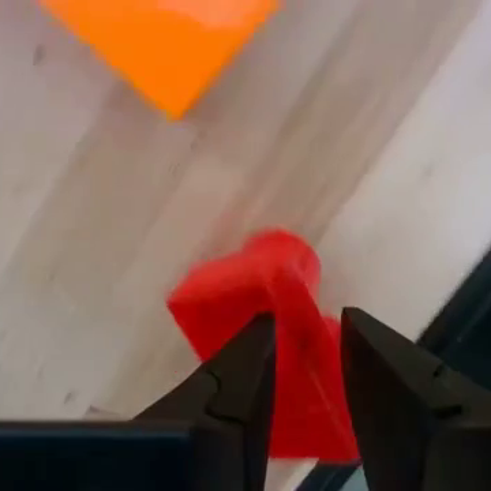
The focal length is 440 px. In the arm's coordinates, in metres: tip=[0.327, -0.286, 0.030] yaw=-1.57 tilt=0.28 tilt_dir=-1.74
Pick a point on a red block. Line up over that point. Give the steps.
Red block: at (300, 341)
Going straight down, the gripper lands at: (309, 326)
Offset right in the image ~ -0.002 m
Offset up in the image ~ -0.002 m
Image right, in the arm's axes = (cos(yaw), sin(yaw)) = (cos(-1.57), sin(-1.57)) = (0.001, -1.000)
Image up, in the arm's axes = (-sin(yaw), cos(yaw)) = (1.000, 0.001)
Move = offset right * image right + offset up * image up = -0.002 * (0.001, -1.000) + (-0.002) * (1.000, 0.001) = (-0.002, 0.002) m
Target = tip + move = (0.327, -0.286) + (-0.002, 0.002) = (0.325, -0.284) m
Distance to move = sqrt((-0.002)**2 + 0.002**2) = 0.003 m
Lined up before the move (within 0.02 m)? 0.003 < 0.02, so yes
